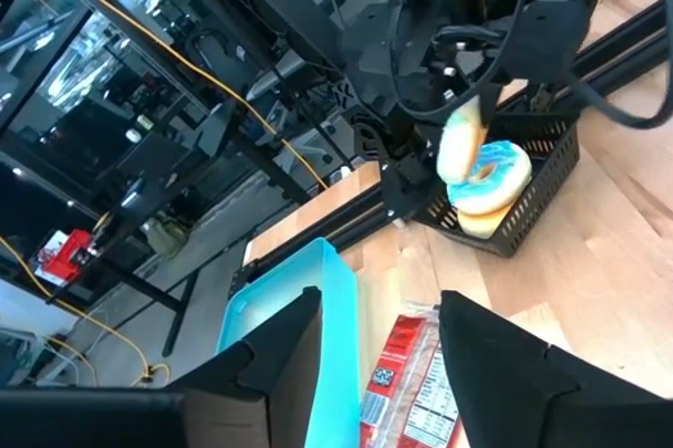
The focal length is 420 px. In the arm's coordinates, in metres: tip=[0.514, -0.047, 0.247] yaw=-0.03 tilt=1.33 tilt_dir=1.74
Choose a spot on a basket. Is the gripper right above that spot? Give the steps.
Basket: pixel (543, 132)
Where the gripper would land: below the image
Error right in the image: about 0.095 m
Error up in the image: about 0.325 m
Image right, in the arm's axes = (cos(yaw), sin(yaw)) = (cos(-0.03), sin(-0.03)) = (1.000, -0.030)
Image up, in the arm's axes = (-sin(yaw), cos(yaw)) = (0.030, 1.000)
Move = error right * image right + error up * image up = 0.095 * (1.000, -0.030) + 0.325 * (0.030, 1.000) = (0.105, 0.322) m
New position = tip + move = (0.514, -0.047) + (0.105, 0.322) = (0.619, 0.275) m
Distance to move = sqrt(0.105^2 + 0.322^2) = 0.339 m
Lined up (within 0.02 m)? 0.339 >= 0.02, so no
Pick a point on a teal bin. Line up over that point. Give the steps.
Teal bin: pixel (326, 435)
Where the gripper would land: below the image
Error right in the image: about -0.183 m
Error up in the image: about 0.098 m
Image right, in the arm's axes = (cos(yaw), sin(yaw)) = (cos(-0.03), sin(-0.03)) = (1.000, -0.030)
Image up, in the arm's axes = (-sin(yaw), cos(yaw)) = (0.030, 1.000)
Move = error right * image right + error up * image up = -0.183 * (1.000, -0.030) + 0.098 * (0.030, 1.000) = (-0.180, 0.103) m
New position = tip + move = (0.514, -0.047) + (-0.180, 0.103) = (0.334, 0.056) m
Distance to move = sqrt((-0.180)^2 + 0.103^2) = 0.207 m
Lined up before the move (within 0.02 m)? 0.207 >= 0.02, so no
